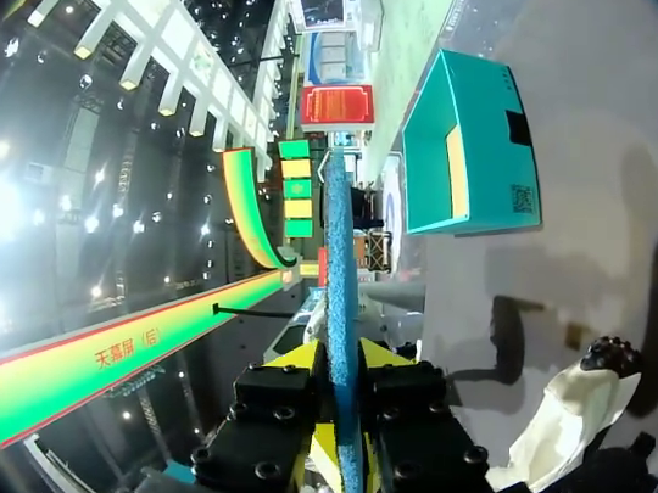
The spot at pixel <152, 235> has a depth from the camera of 17.3 feet.
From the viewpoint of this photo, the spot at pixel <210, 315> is 21.8 feet away.
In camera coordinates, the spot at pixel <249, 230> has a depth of 25.4 feet.
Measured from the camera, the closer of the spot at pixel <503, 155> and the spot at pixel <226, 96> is the spot at pixel <503, 155>.
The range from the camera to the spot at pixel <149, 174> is 16.1 feet.
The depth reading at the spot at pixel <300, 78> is 25.0 feet.
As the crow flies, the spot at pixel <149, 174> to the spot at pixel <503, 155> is 21.8 feet.
